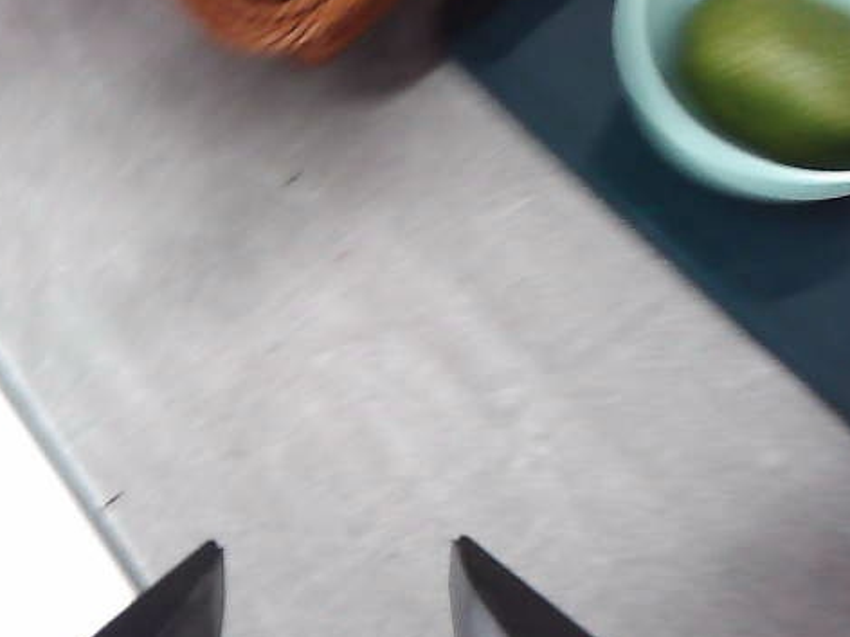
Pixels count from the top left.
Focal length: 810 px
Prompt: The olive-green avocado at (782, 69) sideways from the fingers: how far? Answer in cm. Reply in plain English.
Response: 15.2 cm right or so.

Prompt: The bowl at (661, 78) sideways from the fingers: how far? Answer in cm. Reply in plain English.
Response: 12.4 cm right to line up with the bowl at (661, 78).

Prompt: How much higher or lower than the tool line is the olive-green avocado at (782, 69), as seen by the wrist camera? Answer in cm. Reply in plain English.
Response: 6.8 cm up in the wrist view.

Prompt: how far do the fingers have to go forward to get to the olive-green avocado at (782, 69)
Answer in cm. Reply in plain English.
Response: That'd be 19.1 cm.

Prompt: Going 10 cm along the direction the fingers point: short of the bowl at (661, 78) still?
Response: Yes

